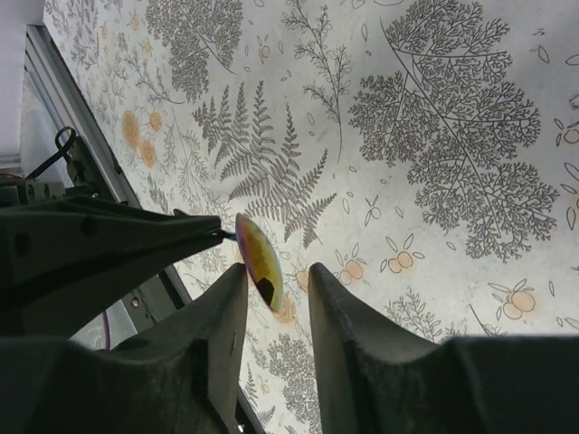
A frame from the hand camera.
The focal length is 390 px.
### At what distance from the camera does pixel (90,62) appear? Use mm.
448 mm

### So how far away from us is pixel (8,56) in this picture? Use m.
0.592 m

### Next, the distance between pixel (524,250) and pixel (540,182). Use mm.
32 mm

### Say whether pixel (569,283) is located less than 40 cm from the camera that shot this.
yes

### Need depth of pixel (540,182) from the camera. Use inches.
6.8 in

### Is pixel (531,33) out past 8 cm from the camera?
yes

